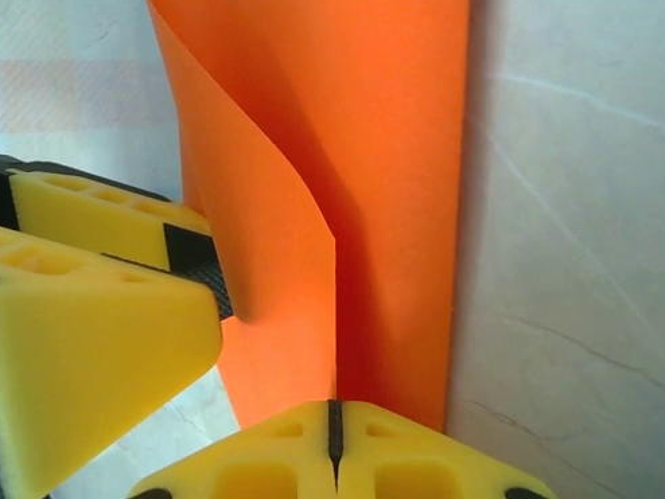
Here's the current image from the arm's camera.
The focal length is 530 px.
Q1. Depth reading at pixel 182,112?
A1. 119 mm

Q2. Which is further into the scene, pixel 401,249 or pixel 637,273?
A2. Pixel 401,249

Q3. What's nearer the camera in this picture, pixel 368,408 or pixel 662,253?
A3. Pixel 662,253

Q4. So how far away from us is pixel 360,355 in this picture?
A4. 98 mm

